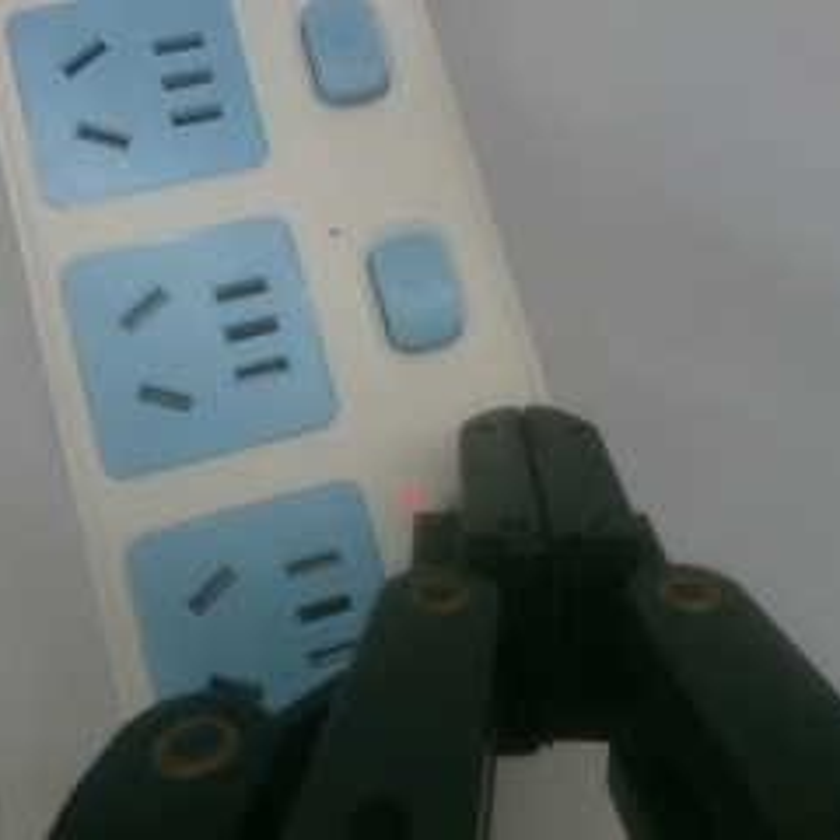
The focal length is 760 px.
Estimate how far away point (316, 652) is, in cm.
10.4
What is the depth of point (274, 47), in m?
0.119
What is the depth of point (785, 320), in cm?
15.4
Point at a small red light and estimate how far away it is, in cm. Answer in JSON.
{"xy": [411, 495], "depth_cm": 10.9}
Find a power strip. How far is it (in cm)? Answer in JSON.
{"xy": [187, 351], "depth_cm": 10.9}
